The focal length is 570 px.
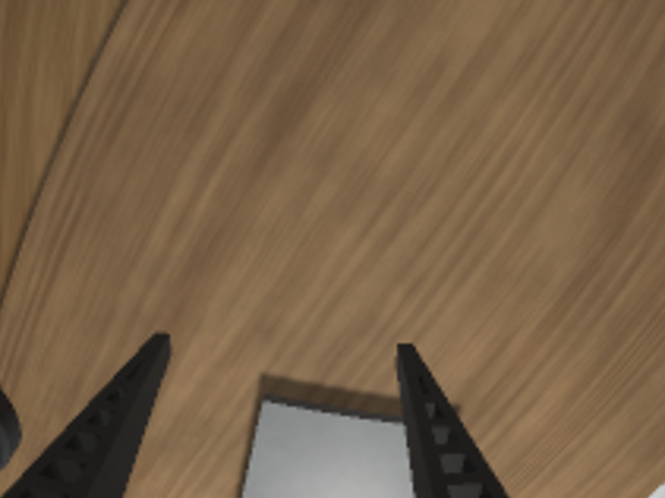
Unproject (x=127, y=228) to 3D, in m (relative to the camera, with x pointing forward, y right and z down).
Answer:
(0.249, -0.094, -0.008)

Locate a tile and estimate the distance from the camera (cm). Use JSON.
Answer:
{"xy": [329, 474], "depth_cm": 30.2}

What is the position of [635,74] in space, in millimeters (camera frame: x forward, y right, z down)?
(218, 136, -74)

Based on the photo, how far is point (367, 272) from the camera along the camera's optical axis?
25.7cm

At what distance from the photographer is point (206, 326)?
0.27 meters

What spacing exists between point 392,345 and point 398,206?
72 mm

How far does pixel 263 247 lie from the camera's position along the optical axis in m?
0.25

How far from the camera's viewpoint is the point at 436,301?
0.26 m

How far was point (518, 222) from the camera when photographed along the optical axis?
9.72 inches

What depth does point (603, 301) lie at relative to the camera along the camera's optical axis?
265 millimetres

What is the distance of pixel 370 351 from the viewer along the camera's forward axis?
275 mm

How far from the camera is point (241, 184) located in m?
0.24
